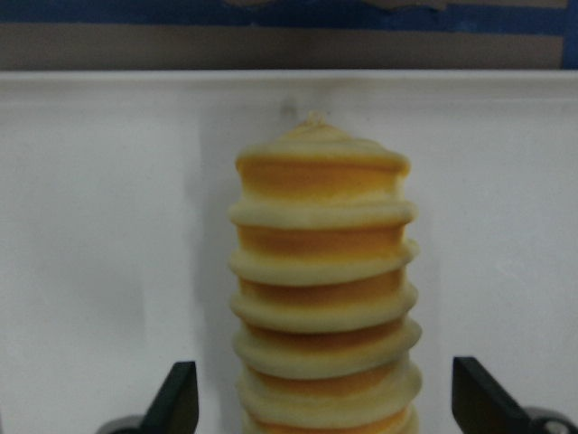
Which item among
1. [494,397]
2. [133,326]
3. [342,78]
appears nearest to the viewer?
[494,397]

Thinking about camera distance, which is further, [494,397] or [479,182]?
[479,182]

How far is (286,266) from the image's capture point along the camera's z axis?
5.05 inches

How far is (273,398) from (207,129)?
9.8 centimetres

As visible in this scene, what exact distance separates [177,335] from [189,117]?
0.088 meters

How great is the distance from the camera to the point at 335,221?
4.87 inches

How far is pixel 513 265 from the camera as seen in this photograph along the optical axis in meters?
0.175

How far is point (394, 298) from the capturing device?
136mm

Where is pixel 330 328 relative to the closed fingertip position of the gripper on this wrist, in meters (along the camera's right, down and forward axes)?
(0.001, -0.023, -0.030)

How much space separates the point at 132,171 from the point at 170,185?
15 mm

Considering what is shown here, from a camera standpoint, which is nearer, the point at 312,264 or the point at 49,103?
the point at 312,264

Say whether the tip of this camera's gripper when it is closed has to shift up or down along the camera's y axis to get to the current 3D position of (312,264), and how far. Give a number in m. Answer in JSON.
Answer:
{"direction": "up", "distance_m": 0.043}

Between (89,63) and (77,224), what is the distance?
6.0 centimetres

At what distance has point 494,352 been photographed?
18.3 cm

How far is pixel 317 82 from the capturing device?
6.03 inches

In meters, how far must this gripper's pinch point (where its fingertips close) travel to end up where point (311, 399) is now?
0.022

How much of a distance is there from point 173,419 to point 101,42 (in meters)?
0.128

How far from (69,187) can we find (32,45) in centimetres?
5.2

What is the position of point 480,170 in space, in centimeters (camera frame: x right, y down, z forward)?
(7.5, -1.8, 16.6)

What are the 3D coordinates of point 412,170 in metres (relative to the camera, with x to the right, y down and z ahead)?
(0.047, -0.018, 0.164)

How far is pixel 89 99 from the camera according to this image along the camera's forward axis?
0.151 m

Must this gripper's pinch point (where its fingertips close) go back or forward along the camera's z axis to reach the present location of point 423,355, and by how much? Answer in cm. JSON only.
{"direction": "forward", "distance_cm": 2.1}

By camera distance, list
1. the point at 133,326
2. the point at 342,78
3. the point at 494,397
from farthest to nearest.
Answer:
1. the point at 133,326
2. the point at 342,78
3. the point at 494,397

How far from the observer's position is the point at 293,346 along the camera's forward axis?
135 mm

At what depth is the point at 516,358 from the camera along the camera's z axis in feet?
0.604

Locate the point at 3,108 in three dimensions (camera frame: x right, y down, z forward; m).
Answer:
(-0.103, -0.039, 0.150)
